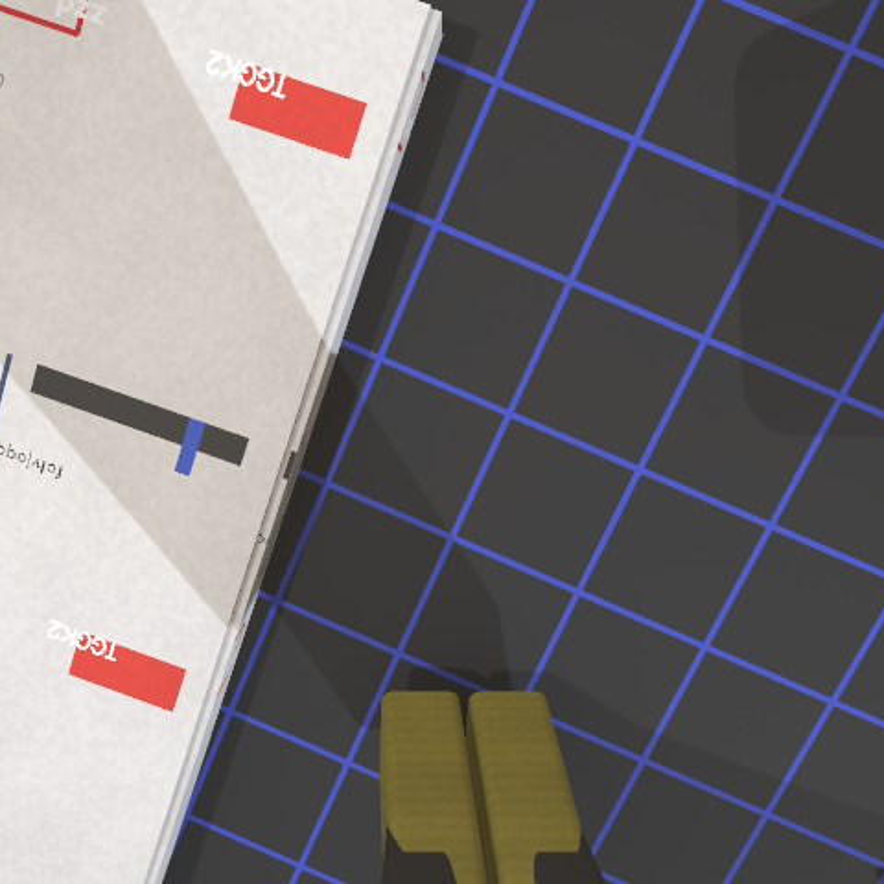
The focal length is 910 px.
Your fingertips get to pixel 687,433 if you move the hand 0.9 inches to the right, 1.2 inches up and 0.4 inches forward.
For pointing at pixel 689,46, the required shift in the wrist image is up.
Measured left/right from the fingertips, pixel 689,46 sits 0.8 inches to the right.
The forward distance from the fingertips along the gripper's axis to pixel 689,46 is 0.8 inches.
